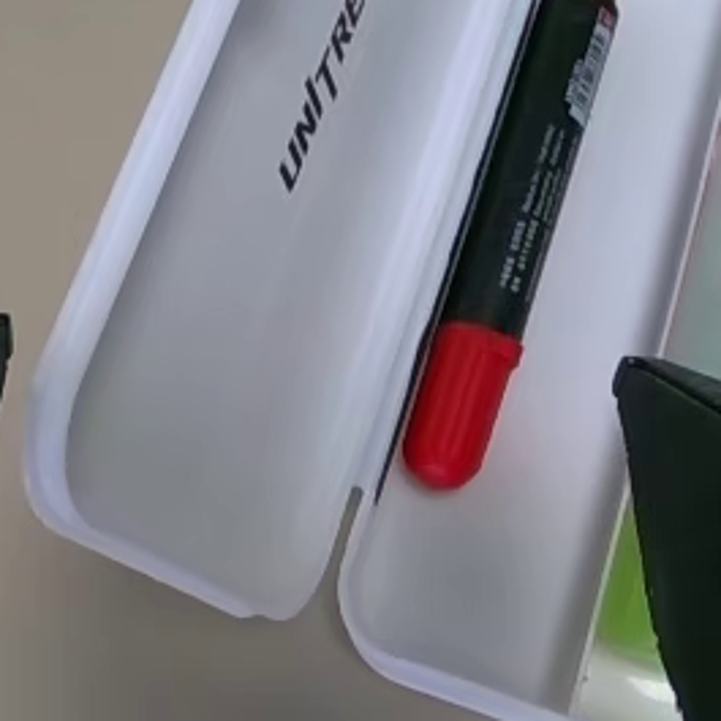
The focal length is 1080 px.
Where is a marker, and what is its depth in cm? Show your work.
Location: (510, 238)
Edges: (469, 219), (549, 245)
Size in the image = sqrt((549 - 469)**2 + (245 - 219)**2) = 84 px
Real size ~ 1.8 cm
Depth = focal length * real size / size in the image = 1080 * 1.8 / 84 = 23.1 cm
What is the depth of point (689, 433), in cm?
10.6
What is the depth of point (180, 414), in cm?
18.1
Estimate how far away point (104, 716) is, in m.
0.223
